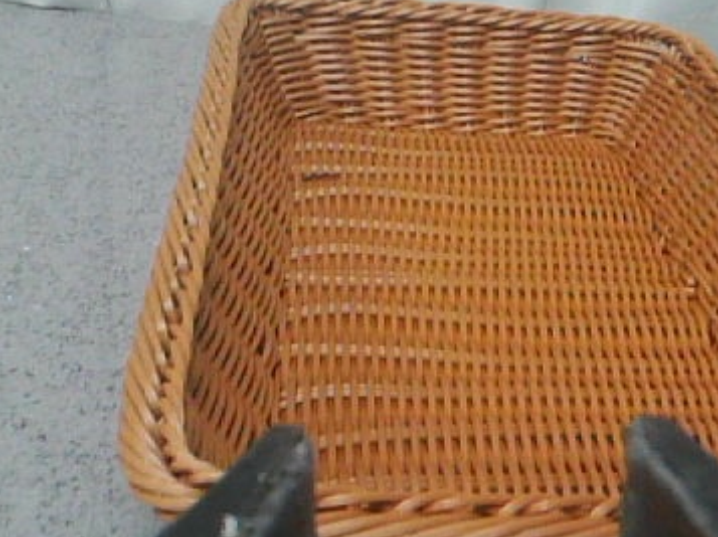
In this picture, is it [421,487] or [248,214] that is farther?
[248,214]

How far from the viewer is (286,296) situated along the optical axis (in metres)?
0.384

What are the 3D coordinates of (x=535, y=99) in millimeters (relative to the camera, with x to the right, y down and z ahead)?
(93, -89, 513)

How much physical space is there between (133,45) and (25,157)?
13.7 centimetres

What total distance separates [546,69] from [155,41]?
232mm

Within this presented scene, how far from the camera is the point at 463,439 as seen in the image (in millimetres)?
331

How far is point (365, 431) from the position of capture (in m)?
0.330

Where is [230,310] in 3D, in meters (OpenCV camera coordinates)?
(-0.041, 0.014, 0.329)

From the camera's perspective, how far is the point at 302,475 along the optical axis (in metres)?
0.106

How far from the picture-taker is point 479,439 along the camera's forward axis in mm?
331

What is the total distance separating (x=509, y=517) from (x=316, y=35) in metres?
0.321

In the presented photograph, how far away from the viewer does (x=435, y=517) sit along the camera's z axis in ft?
0.749

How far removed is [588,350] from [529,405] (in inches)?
1.63

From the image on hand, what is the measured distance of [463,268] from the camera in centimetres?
41.2

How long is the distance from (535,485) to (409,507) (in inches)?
3.82

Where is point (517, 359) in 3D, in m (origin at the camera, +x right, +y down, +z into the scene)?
(0.059, 0.034, 0.367)

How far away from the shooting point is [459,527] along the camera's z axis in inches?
8.92

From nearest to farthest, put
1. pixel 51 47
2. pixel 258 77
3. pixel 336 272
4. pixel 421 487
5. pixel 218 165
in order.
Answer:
pixel 421 487, pixel 218 165, pixel 336 272, pixel 258 77, pixel 51 47

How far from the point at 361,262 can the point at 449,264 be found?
1.47 inches

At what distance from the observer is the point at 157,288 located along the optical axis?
296 mm

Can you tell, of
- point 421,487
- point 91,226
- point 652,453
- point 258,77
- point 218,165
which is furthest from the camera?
point 258,77

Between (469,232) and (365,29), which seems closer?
(469,232)

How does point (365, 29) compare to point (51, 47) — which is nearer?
point (365, 29)
